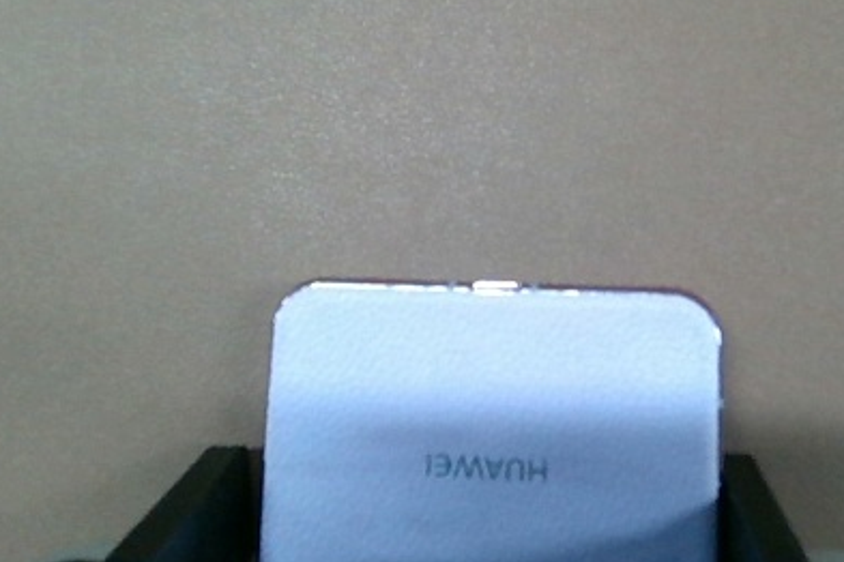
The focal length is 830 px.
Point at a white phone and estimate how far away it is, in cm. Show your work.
Position in the image: (495, 451)
Edge pixels: (265, 483), (716, 483)
Size in the image = 716 − 265 = 451 px
Actual size ≈ 7.5 cm
Depth = focal length × actual size / size in the image = 830 × 7.5 / 451 = 13.8 cm
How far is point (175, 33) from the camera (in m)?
0.166
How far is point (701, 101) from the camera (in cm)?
16.3
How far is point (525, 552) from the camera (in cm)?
13.5
